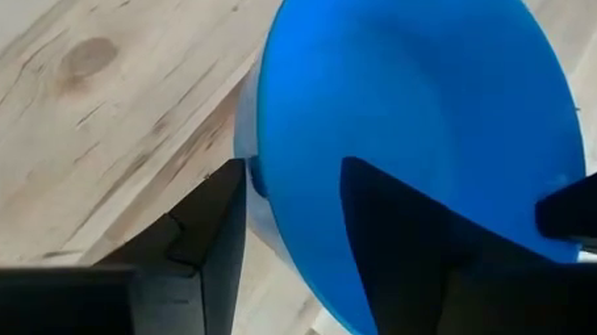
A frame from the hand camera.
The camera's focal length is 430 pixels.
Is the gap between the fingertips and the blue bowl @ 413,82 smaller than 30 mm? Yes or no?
No
